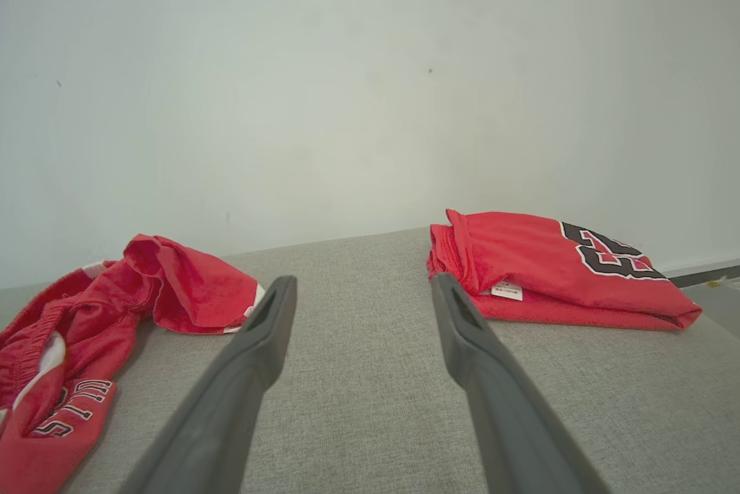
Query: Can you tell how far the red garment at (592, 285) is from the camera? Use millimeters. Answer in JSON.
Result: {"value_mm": 280}
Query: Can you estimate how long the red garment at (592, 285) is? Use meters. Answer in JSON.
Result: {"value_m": 0.204}
